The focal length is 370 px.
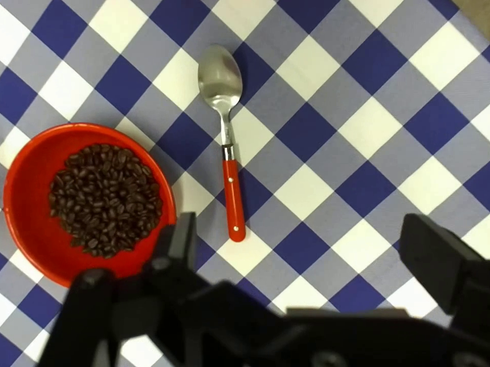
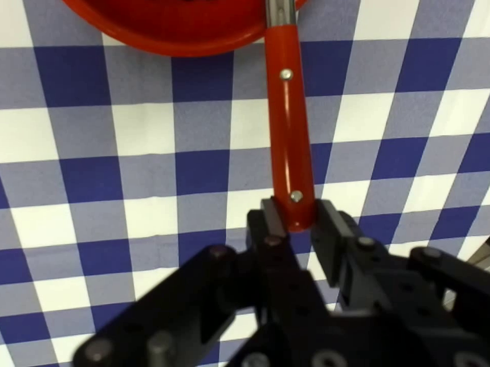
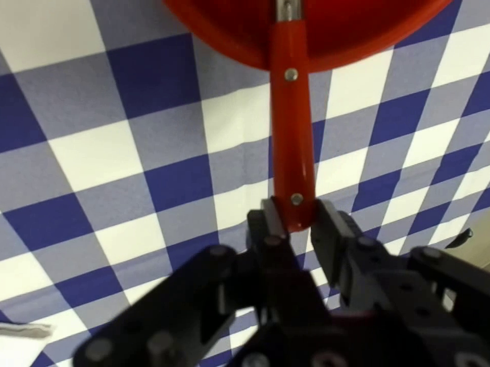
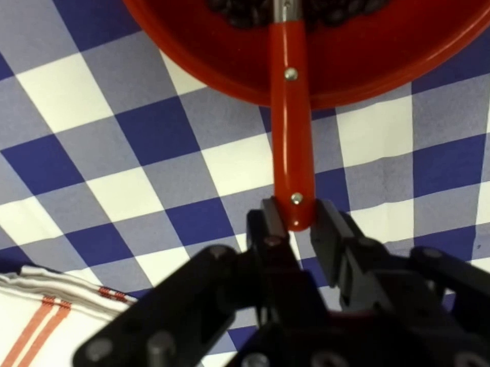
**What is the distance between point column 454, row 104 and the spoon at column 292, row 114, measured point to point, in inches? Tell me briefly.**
Straight line: 5.0 inches.

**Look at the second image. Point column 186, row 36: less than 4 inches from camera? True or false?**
false

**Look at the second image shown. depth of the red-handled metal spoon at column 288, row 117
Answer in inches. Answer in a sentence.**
That's 6.5 inches.

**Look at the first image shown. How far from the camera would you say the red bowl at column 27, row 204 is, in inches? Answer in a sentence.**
The camera is 14.3 inches from the red bowl at column 27, row 204.

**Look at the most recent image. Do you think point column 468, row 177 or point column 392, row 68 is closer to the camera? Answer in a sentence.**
Point column 392, row 68 sits closer.

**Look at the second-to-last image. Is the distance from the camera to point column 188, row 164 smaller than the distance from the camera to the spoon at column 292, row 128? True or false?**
false

